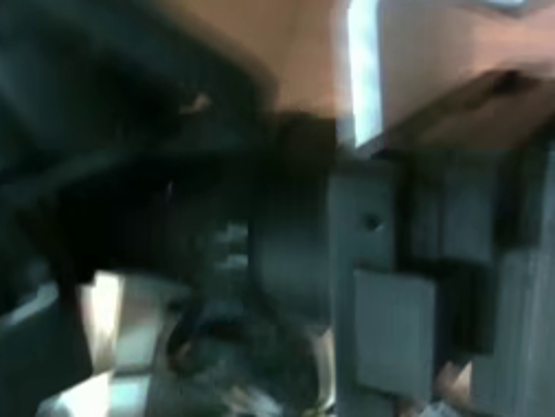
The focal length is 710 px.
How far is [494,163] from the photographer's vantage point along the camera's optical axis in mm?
143

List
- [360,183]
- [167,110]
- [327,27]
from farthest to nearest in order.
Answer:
[327,27]
[167,110]
[360,183]

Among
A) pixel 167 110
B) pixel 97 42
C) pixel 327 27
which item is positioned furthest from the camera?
pixel 327 27

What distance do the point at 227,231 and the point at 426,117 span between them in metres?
0.055

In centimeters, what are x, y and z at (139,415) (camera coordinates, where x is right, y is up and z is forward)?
(-51.3, -78.3, 260.6)

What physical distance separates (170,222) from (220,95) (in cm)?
3.6

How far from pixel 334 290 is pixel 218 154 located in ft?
0.179

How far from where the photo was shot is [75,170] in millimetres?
192

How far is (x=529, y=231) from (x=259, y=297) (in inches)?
2.62

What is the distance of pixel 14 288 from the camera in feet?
0.638

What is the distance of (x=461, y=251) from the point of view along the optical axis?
0.498 feet

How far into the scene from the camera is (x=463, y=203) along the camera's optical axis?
147mm

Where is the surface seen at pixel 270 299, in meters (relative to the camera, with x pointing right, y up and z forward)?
(-0.002, -0.024, 0.187)

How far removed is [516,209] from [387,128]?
1.19 inches

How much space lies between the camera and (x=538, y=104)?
0.160m

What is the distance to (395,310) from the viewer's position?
15.2cm

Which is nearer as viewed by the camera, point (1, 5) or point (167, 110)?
point (1, 5)

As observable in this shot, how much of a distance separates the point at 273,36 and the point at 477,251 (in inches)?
30.60

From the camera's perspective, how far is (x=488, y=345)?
6.34 inches

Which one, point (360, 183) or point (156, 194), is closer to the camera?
point (360, 183)

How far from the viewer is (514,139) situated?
14.6cm

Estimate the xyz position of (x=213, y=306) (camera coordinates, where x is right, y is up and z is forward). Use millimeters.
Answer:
(-18, -27, 196)

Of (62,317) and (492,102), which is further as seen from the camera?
(62,317)
